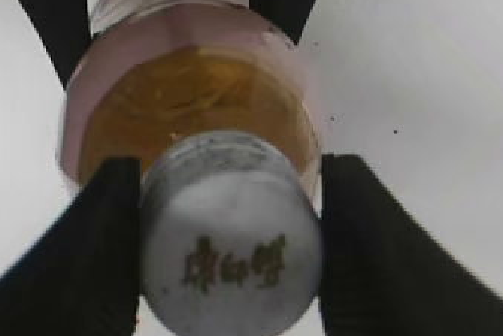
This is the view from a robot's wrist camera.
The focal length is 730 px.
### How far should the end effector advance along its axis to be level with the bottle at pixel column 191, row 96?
2.7 centimeters along the approach axis.

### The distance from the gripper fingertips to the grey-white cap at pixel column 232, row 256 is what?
Distance is 1.5 centimeters.

